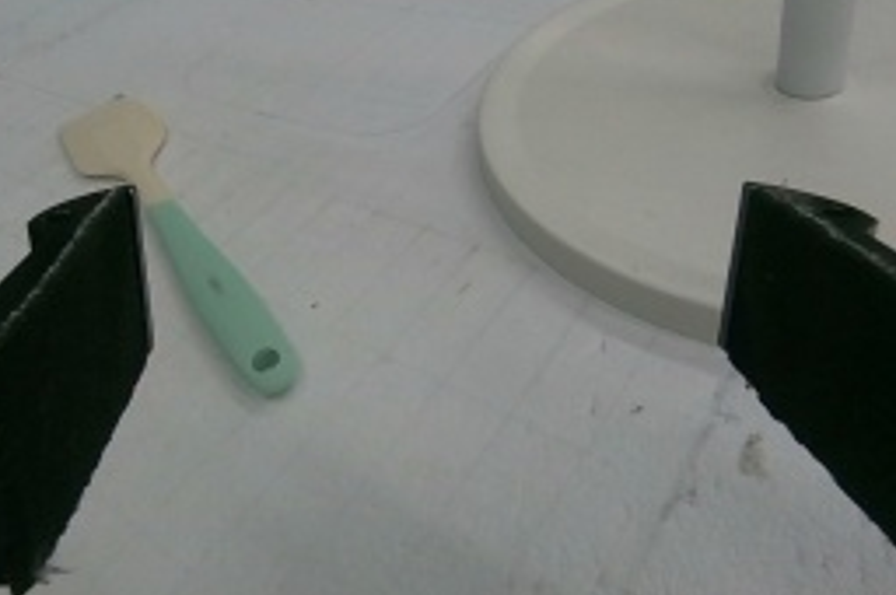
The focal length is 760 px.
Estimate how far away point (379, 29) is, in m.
0.365
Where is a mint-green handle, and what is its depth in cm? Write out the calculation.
Location: (239, 323)
Opposite edges: (196, 312), (244, 278)
Apparent size = √((244 − 196)² + (312 − 278)²) = 59 px
True size ≈ 1.7 cm
Distance = focal length × true size / apparent size = 760 × 1.7 / 59 = 21.9 cm
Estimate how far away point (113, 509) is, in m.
0.185
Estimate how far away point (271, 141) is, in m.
0.306
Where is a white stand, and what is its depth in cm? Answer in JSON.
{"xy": [642, 117], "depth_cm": 24.4}
